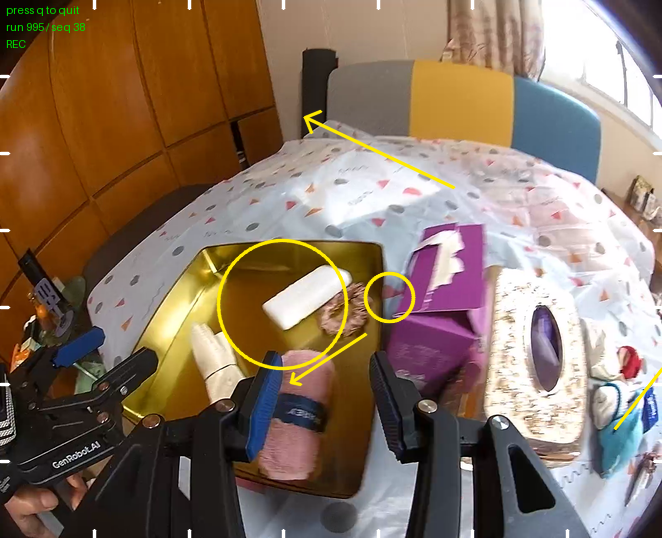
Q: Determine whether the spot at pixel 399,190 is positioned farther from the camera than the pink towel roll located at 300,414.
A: Yes.
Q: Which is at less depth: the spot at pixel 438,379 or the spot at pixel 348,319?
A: The spot at pixel 438,379.
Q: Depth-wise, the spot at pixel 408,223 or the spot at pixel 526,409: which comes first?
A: The spot at pixel 526,409.
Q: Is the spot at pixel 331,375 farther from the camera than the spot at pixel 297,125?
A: No.
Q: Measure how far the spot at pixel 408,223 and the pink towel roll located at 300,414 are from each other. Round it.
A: Roughly 36 centimeters.
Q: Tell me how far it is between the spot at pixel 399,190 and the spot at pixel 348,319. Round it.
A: Roughly 35 centimeters.
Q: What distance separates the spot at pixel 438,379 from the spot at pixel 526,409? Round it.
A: Roughly 9 centimeters.
